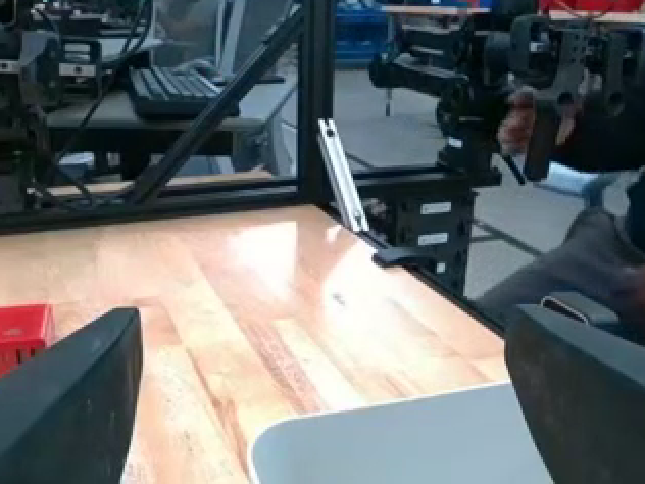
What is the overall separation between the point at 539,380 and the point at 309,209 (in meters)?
0.73

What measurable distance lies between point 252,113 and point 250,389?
2.212 ft

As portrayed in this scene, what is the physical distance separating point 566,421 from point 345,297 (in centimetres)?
49.9

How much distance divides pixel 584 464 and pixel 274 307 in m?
0.48

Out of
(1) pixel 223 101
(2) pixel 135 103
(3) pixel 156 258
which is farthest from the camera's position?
(2) pixel 135 103

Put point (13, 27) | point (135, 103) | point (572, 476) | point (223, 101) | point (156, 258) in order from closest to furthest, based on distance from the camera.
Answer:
point (572, 476) → point (13, 27) → point (156, 258) → point (223, 101) → point (135, 103)

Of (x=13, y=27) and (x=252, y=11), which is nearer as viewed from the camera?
(x=13, y=27)

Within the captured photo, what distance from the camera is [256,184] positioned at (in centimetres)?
85.9

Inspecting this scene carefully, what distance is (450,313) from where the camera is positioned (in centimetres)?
56.9

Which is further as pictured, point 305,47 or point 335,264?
point 305,47

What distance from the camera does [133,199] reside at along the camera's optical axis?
76.4 centimetres

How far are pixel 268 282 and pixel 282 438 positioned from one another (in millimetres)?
336

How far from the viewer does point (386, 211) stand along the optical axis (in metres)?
0.90

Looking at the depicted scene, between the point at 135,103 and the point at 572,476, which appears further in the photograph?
the point at 135,103

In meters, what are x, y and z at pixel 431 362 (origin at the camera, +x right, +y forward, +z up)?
(0.078, 0.494, -0.087)

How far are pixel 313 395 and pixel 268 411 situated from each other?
0.116 feet

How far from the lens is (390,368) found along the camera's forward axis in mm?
482

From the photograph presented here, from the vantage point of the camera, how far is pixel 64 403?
0.241 feet

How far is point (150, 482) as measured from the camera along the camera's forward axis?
356 millimetres

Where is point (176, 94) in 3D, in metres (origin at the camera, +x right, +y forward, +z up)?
(-0.235, 1.034, 0.235)

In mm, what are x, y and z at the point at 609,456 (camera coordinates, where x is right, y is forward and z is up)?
(34, 85, -26)

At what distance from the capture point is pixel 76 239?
69.4cm

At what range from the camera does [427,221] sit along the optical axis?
0.92 meters
